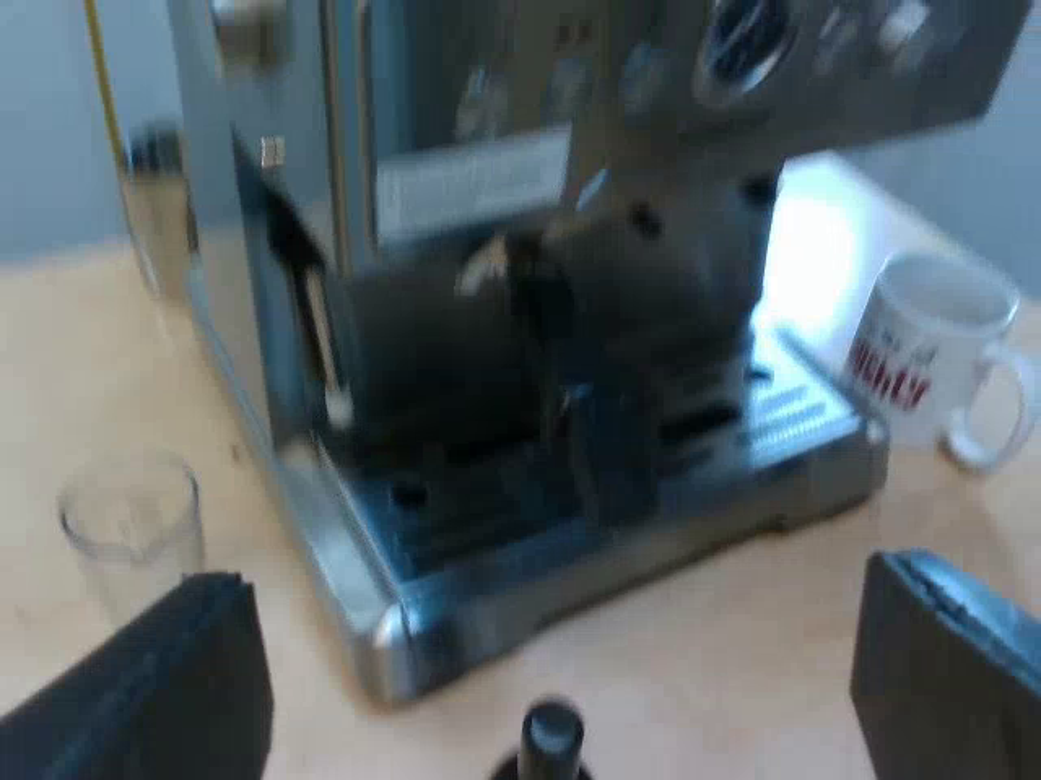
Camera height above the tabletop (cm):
41.5
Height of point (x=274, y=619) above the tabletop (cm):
0.0
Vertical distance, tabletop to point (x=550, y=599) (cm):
3.3
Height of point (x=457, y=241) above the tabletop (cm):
23.3
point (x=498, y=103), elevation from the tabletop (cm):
28.3
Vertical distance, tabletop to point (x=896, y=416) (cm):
2.4
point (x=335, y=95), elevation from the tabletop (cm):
28.9
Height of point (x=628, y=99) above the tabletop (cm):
27.6
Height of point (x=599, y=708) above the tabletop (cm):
0.0
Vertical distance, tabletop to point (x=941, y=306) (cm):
6.2
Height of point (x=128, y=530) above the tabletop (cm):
8.3
